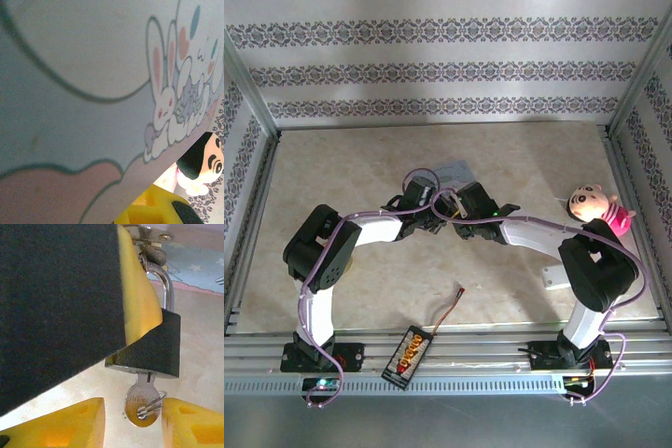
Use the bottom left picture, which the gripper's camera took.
The forward offset of the hasp near (148, 234) from the gripper's fingertips along the gripper's axis is 27 millimeters.
Measured sideways from the fingers, the position of the key near (142, 404) is 3 millimeters to the right.
Seen from the gripper's frame, the fingertips reach the padlock near (148, 349) by moving 5 millimeters to the right, 23 millimeters up and 7 millimeters forward.
